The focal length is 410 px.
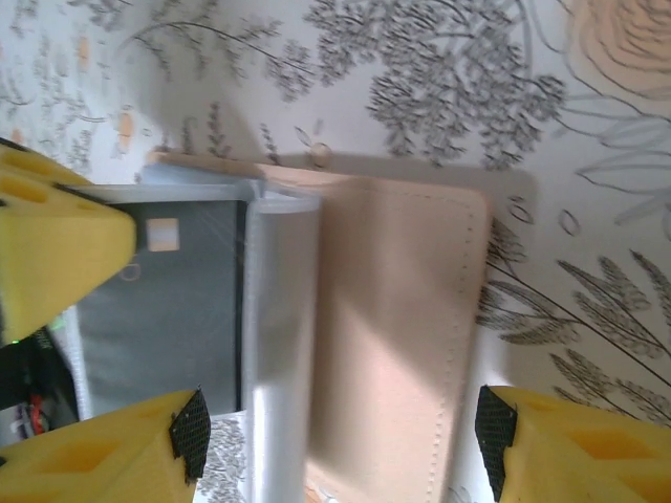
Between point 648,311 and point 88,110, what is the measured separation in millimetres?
259

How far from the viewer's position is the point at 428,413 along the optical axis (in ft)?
0.376

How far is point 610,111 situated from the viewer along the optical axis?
81 mm

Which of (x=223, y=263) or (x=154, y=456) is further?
(x=223, y=263)

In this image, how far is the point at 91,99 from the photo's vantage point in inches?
8.58

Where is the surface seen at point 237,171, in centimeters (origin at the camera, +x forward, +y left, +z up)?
(15.3, 3.8, 3.0)

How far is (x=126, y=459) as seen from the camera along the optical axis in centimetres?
6.1

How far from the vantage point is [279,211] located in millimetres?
111

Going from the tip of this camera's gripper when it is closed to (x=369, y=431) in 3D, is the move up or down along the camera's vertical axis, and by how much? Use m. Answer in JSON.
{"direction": "down", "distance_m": 0.021}

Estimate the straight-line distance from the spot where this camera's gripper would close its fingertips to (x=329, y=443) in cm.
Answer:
5.6

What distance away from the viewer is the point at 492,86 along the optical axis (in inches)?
3.71

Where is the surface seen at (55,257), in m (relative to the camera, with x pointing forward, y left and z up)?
(0.097, 0.068, -0.001)

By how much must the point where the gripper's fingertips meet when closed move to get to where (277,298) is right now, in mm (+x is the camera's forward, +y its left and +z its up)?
(24, 19, 22)

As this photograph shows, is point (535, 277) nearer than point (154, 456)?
No

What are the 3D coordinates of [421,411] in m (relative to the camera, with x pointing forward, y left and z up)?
(0.116, -0.024, -0.045)

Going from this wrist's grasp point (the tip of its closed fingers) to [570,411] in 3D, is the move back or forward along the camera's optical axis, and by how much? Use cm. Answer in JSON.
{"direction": "back", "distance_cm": 1.9}

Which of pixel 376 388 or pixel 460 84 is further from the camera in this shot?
pixel 376 388

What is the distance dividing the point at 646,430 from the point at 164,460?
3.23 inches

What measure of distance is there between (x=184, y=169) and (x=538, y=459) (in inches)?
6.08

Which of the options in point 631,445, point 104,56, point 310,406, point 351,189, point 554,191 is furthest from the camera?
point 104,56

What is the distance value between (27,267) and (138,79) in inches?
5.00

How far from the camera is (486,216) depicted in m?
0.099

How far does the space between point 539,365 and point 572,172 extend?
0.148ft

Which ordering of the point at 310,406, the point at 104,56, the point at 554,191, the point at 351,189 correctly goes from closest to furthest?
the point at 554,191, the point at 351,189, the point at 310,406, the point at 104,56

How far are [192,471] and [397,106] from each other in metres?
0.100

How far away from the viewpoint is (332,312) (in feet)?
0.421

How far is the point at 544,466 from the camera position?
0.065 metres
